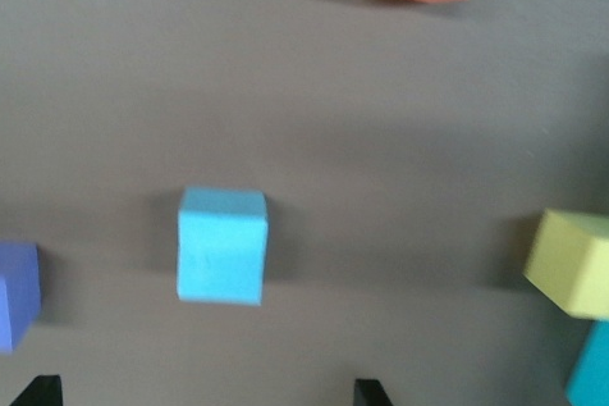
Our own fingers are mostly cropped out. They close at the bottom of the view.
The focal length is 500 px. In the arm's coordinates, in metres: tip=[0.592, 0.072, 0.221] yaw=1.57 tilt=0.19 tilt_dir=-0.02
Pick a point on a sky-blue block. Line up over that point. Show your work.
Sky-blue block: pixel (223, 220)
Where the gripper would land: (226, 220)
Error right in the image ≈ -0.003 m
Error up in the image ≈ 0.000 m
Image right, in the arm's axes = (cos(yaw), sin(yaw)) = (cos(1.57), sin(1.57)) = (0.001, 1.000)
Image up, in the arm's axes = (-sin(yaw), cos(yaw)) = (-1.000, 0.001)
Move = error right * image right + error up * image up = -0.003 * (0.001, 1.000) + 0.000 * (-1.000, 0.001) = (0.000, -0.003) m
Goal = tip + move = (0.592, 0.072) + (0.000, -0.003) = (0.592, 0.069) m
Length of the move = sqrt(0.000^2 + (-0.003)^2) = 0.003 m
Already lined up (within 0.02 m)? 0.003 < 0.02, so yes
